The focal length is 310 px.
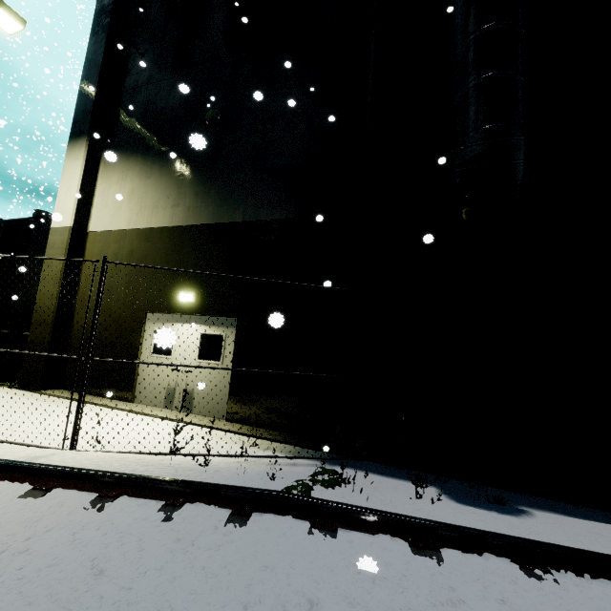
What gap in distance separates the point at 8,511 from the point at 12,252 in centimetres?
1610

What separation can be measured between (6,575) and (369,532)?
9.27 feet

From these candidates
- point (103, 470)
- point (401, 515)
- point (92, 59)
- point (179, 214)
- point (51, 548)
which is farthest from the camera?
point (92, 59)

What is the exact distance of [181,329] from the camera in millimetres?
8188

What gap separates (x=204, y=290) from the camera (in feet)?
26.3

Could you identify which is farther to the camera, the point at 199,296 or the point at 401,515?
the point at 199,296

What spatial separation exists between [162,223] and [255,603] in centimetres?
897

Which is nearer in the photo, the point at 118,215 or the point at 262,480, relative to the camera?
the point at 262,480

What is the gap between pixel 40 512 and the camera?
9.40ft

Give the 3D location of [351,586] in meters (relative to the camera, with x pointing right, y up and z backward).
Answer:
(0.34, -2.08, -2.26)

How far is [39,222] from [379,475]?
56.0ft

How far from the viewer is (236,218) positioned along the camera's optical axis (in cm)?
804

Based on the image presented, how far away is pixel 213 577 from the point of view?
224 centimetres

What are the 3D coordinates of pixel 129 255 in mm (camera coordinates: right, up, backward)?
(-5270, 1500, -9141)

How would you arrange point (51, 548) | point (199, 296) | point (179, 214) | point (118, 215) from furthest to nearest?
1. point (118, 215)
2. point (179, 214)
3. point (199, 296)
4. point (51, 548)

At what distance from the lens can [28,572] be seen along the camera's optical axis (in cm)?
215

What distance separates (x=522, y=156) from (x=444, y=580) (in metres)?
5.18

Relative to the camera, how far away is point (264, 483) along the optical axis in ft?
12.3

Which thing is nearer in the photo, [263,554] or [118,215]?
[263,554]

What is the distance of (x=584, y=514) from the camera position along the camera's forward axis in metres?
4.29

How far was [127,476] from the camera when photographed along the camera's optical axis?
3297mm

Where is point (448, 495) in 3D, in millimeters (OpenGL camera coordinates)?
(2113, -2806, -4523)

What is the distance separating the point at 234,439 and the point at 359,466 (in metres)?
2.54
